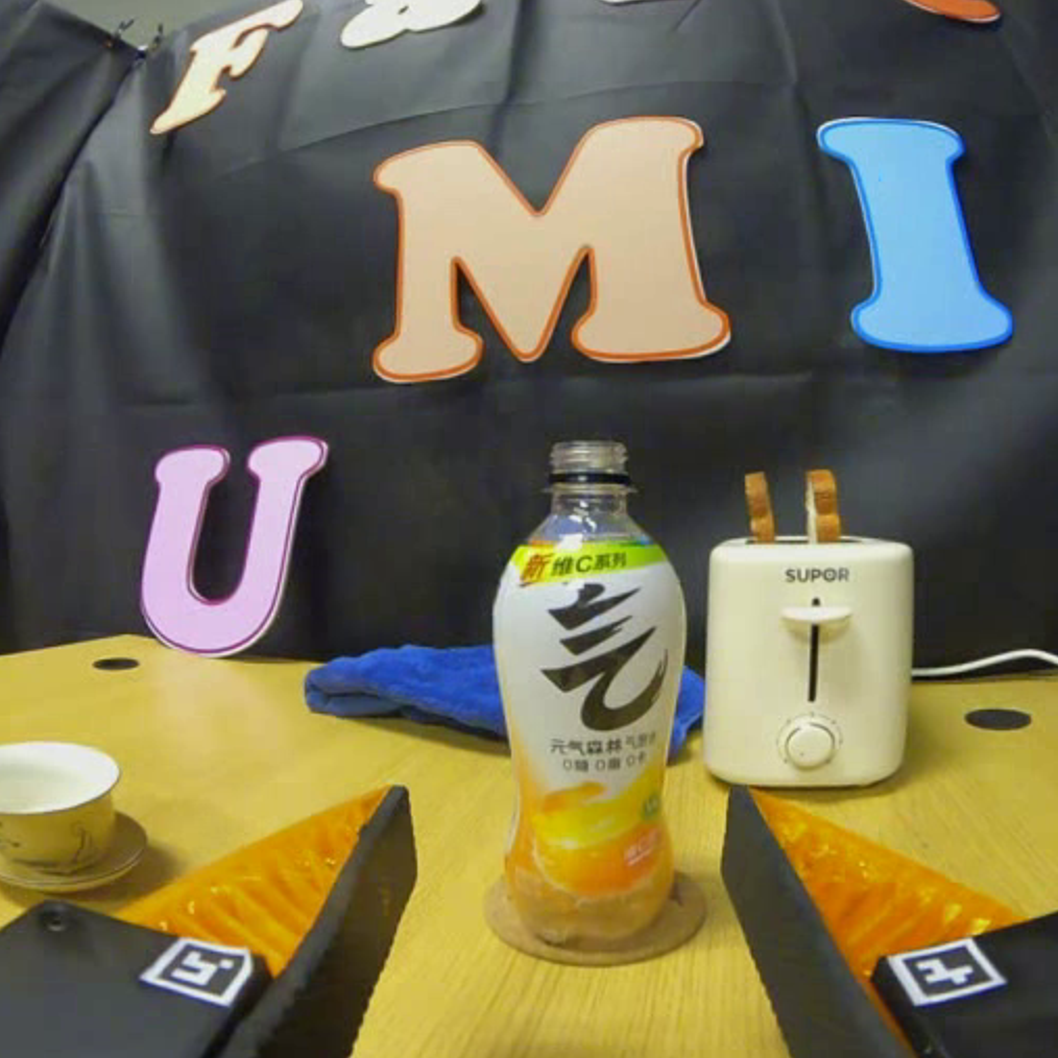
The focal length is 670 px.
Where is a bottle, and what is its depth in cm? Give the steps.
Position in the image: (591, 616)
Edge pixels: (501, 691), (677, 691)
Apparent span = 677 − 501 = 176 px
Actual span ≈ 5.7 cm
Distance from the camera = focal length × actual span ÷ apparent span = 670 × 5.7 ÷ 176 = 21.7 cm
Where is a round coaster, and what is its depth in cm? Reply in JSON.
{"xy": [685, 908], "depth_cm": 24.7}
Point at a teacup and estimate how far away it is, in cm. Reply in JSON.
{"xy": [53, 783], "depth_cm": 21.3}
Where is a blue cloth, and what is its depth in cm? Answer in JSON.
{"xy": [424, 683], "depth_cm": 47.0}
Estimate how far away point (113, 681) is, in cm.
57.2
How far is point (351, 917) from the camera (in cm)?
9.0
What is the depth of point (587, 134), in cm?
66.7
